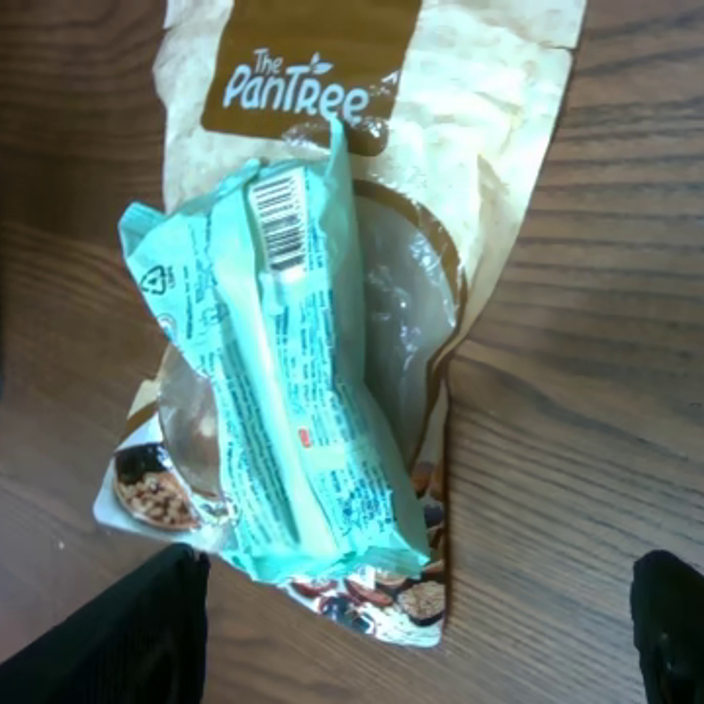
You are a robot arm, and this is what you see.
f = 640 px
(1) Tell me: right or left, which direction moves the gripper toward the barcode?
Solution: left
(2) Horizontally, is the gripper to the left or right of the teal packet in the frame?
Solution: right
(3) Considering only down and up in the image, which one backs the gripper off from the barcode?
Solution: down
